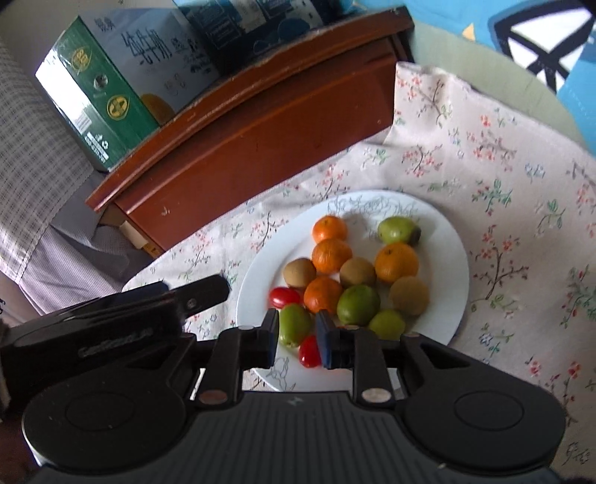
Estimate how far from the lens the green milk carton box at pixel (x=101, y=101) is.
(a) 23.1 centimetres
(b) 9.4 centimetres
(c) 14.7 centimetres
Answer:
a
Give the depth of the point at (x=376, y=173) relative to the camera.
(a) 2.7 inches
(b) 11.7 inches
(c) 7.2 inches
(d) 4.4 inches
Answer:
b
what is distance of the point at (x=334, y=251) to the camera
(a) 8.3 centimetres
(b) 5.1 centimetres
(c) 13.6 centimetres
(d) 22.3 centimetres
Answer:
d
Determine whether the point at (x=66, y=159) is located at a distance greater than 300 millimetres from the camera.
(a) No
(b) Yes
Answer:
b
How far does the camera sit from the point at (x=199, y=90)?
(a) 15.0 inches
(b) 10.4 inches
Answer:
a
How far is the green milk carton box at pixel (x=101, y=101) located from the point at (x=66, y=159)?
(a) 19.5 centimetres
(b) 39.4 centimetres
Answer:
b
